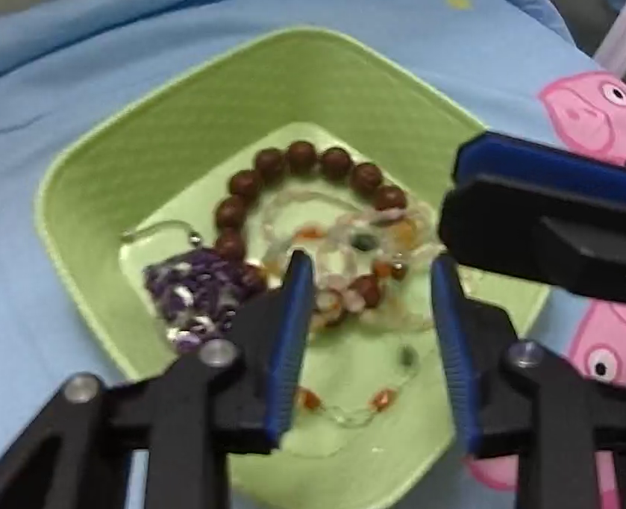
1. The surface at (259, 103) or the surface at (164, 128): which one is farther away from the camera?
the surface at (259, 103)
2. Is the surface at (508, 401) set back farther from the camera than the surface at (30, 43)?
no
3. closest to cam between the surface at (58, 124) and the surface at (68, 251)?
the surface at (68, 251)
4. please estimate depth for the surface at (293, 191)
22.5 centimeters
